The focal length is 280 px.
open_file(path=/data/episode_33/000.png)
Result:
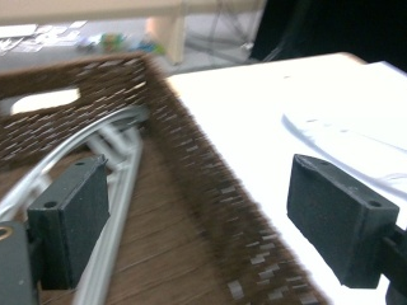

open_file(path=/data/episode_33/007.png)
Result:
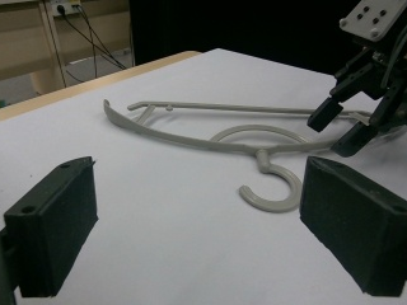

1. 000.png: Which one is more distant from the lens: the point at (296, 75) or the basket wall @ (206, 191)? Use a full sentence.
For the point at (296, 75) versus the basket wall @ (206, 191), the deeper object is the point at (296, 75).
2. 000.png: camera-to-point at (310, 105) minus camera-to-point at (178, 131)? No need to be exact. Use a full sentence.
Subtracting the depth of the point at (178, 131) from that of the point at (310, 105) gives 9 inches.
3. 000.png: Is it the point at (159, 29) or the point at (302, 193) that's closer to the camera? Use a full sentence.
The nearer to the camera, of the point at (159, 29) and the point at (302, 193), is the point at (302, 193).
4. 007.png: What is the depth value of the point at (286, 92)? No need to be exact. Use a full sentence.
From the lens, the point at (286, 92) is about 19 inches away.
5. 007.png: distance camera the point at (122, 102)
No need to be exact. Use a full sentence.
Relative to the camera, the point at (122, 102) sits at a depth of 17 inches.
